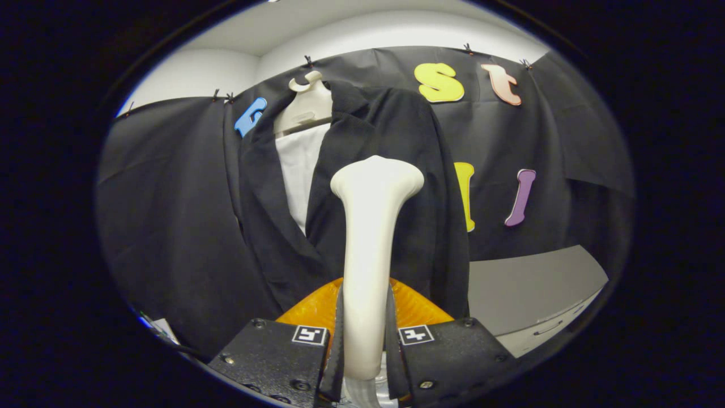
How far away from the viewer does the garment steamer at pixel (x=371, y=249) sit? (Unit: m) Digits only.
0.121

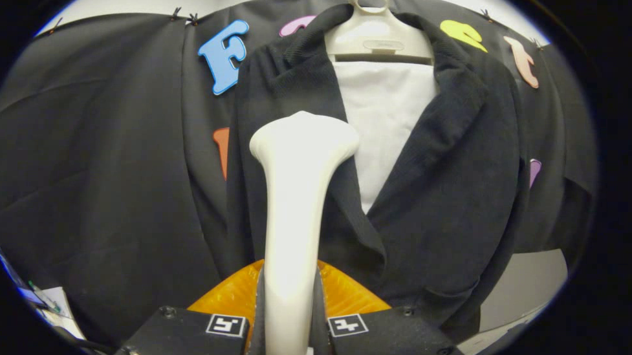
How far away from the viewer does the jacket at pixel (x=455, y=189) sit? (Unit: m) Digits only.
0.182

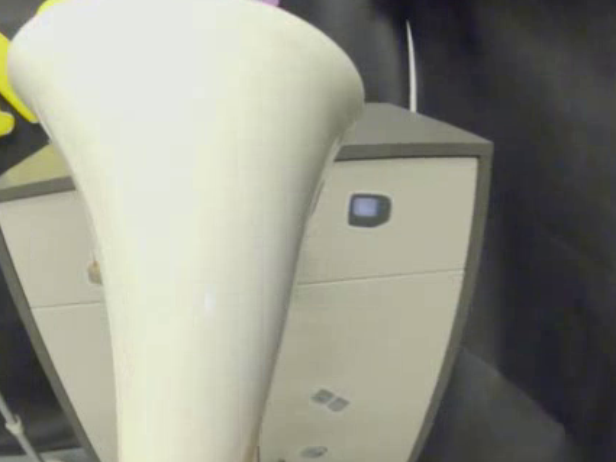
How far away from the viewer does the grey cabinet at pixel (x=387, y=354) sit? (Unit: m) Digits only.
0.550

